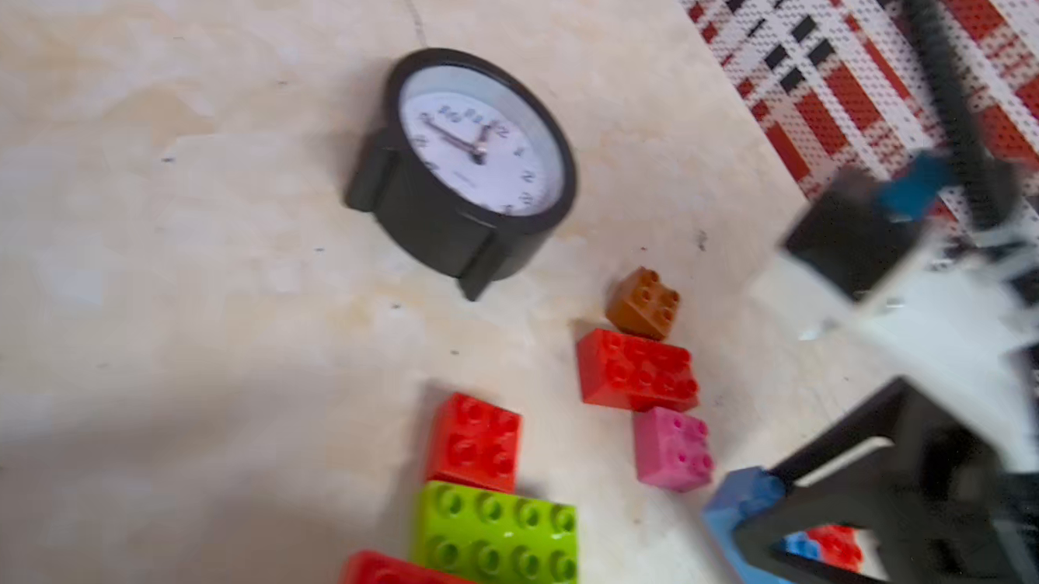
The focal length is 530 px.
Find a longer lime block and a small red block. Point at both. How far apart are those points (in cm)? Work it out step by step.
Longer lime block: pixel (497, 538), depth ≈ 19.2 cm
Small red block: pixel (478, 441), depth ≈ 20.4 cm
Gap in the image plane ≈ 3.2 cm
Depth gap = 20.4 - 19.2 = 1.2 cm
Total distance = sqrt(gap in the image plane^2 + depth gap^2) = sqrt(3.2^2 + 1.2^2) = 3.4 cm
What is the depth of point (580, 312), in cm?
28.9
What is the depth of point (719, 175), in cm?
44.0
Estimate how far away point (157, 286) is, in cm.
18.9
